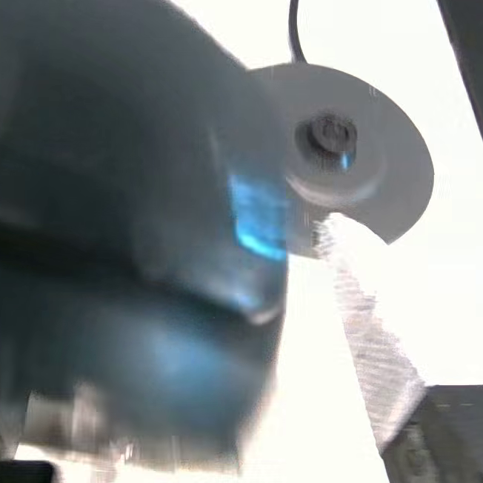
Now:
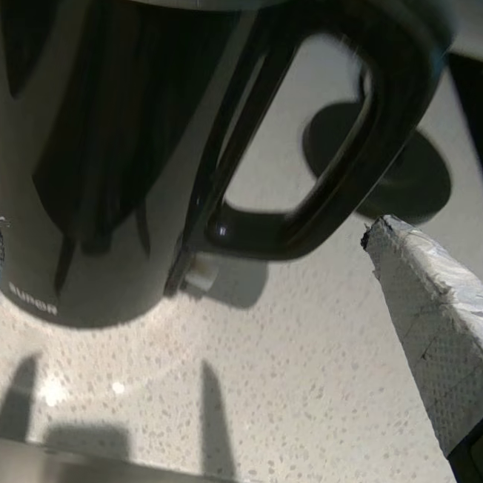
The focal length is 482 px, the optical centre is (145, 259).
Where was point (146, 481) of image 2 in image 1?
out of view
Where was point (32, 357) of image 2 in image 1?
out of view
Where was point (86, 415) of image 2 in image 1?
out of view
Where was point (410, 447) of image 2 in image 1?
out of view
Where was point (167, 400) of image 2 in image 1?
out of view
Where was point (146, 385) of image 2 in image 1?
out of view
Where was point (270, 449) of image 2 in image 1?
out of view
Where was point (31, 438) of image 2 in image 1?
out of view
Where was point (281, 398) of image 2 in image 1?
out of view
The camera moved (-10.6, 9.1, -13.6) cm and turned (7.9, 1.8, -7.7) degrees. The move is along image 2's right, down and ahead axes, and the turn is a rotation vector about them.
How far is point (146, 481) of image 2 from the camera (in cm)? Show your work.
In image 1: out of view, so can't triangulate
Depth ~ 26.6 cm
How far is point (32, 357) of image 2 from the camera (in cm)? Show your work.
In image 1: out of view, so can't triangulate
Depth ~ 28.8 cm
